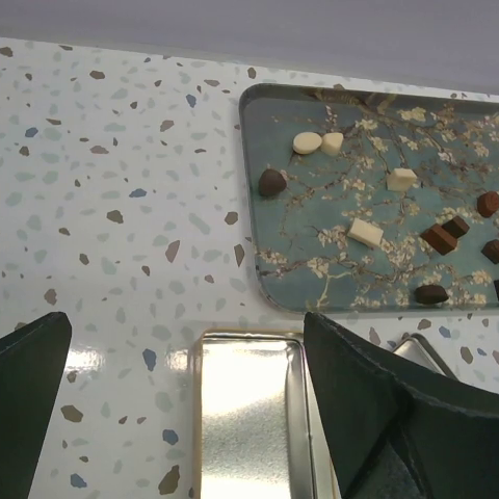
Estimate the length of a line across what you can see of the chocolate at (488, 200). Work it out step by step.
Actual size ≈ 3.3 cm
Opposite edges: (488, 191), (488, 217)
Apparent size = 217 - 191 = 26 px
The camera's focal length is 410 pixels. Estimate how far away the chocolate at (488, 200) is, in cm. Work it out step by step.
Depth = focal length · actual size / apparent size = 410 · 3.3 / 26 = 52.0 cm
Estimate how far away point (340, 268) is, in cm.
45.5
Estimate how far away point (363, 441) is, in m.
0.094
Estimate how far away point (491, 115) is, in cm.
59.2
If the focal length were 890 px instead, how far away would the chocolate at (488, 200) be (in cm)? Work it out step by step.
Depth = focal length · actual size / apparent size = 890 · 3.3 / 26 = 113.0 cm
